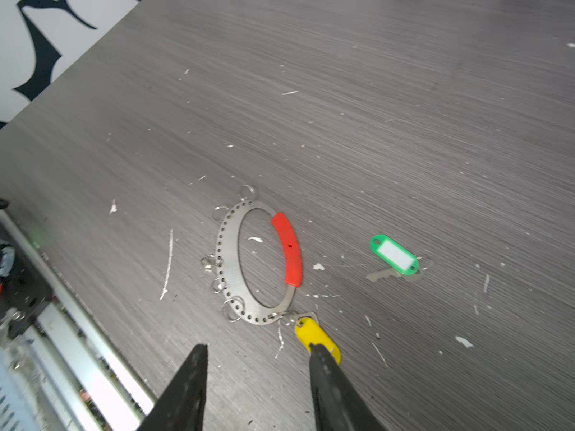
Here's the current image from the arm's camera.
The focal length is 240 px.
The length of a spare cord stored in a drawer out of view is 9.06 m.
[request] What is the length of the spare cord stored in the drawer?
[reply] 9.06 m
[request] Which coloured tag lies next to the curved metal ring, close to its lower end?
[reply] The yellow tag
[request] Along the approach vector, what's the offset from the TCP to the red strip @ <287, 248>? I need it in meters.
[reply] 0.162 m
[request] What's the remaining forward stroke to the yellow tag @ <311, 332>? I need it in meters.
[reply] 0.098 m
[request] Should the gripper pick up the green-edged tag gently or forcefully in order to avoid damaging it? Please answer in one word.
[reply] Gently
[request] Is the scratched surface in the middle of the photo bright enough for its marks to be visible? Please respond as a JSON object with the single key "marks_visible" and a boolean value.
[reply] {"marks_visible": true}
